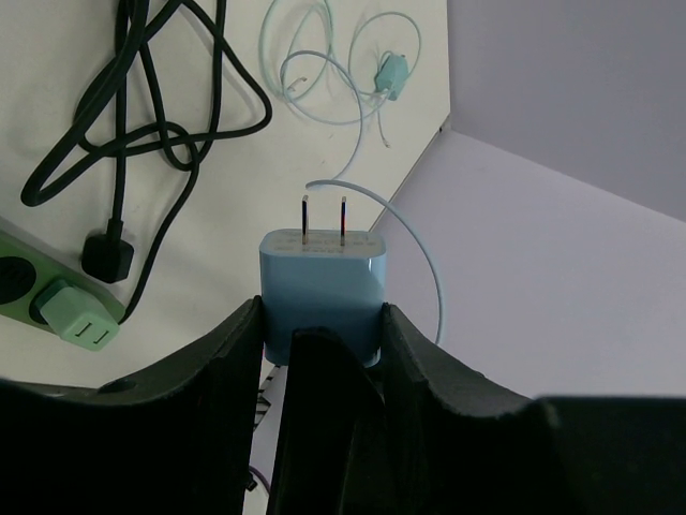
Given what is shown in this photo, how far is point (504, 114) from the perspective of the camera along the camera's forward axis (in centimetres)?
78.1

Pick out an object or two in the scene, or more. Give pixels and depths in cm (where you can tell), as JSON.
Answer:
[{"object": "strip", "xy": [16, 281], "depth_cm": 28.9}, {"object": "pale blue cable coils", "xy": [332, 75]}, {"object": "light green adapter", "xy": [75, 319], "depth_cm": 29.0}, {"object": "light blue plug", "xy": [322, 288], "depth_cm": 13.3}]

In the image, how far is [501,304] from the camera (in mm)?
784

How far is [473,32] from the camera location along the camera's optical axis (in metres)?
0.660

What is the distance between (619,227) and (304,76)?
653mm

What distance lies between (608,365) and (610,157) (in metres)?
0.354

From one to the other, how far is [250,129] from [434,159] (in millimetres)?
605

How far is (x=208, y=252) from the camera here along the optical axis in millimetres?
482

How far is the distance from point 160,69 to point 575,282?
29.16 inches

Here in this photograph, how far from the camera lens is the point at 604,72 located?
579 mm

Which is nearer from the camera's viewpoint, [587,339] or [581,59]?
[581,59]

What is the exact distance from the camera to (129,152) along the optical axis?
336 mm

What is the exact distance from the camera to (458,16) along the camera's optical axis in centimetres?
65.0

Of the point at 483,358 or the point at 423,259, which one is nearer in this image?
the point at 483,358

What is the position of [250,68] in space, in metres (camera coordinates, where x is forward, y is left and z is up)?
(0.400, 0.087, 0.184)

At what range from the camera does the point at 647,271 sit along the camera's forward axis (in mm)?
734

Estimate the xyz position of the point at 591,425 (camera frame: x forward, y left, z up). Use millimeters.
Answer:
(32, -19, -13)

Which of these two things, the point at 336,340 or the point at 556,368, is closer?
the point at 336,340
